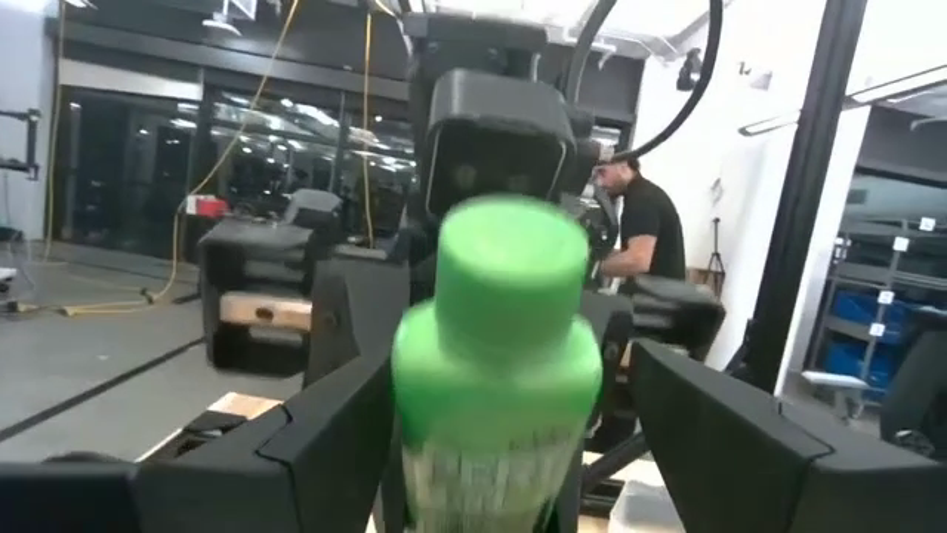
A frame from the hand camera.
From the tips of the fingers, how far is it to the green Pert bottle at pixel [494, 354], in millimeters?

38 mm

